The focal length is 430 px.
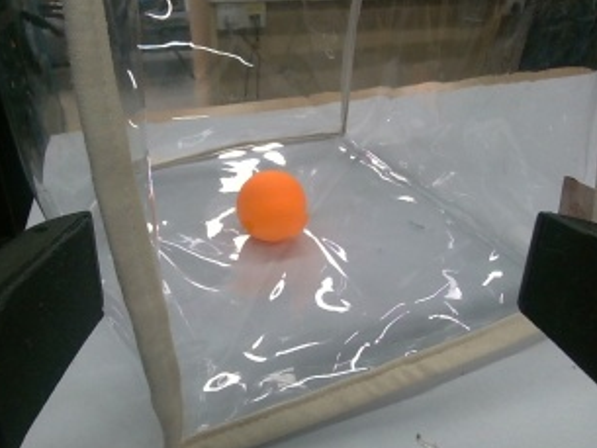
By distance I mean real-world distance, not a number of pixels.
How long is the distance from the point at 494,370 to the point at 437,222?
0.12m

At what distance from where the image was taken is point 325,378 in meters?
0.18

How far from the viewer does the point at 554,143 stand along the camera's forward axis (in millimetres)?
412

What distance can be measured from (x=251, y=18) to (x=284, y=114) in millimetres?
98

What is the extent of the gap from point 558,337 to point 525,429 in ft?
0.30

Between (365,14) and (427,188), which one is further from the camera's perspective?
(365,14)

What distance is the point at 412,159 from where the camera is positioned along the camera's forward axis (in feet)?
1.21

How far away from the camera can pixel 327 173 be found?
13.11 inches

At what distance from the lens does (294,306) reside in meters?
0.21

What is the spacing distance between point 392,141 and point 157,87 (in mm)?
237

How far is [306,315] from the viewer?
0.20m

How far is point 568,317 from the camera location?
0.09 metres

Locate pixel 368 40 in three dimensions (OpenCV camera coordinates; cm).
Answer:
(7.5, -19.8, 46.2)

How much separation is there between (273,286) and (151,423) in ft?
0.28

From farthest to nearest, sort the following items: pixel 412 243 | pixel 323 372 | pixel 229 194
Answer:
1. pixel 229 194
2. pixel 412 243
3. pixel 323 372

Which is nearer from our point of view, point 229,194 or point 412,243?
point 412,243

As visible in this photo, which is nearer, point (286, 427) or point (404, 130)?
point (286, 427)

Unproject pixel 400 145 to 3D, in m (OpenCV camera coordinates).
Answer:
(0.091, -0.071, 0.393)

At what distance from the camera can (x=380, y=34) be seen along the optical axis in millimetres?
462

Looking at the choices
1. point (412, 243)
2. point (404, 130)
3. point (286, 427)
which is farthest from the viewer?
point (404, 130)

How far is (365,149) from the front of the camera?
1.229 feet

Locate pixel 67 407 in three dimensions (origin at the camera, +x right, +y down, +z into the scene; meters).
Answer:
(-0.091, 0.073, 0.160)

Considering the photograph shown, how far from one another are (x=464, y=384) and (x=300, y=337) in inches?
2.71
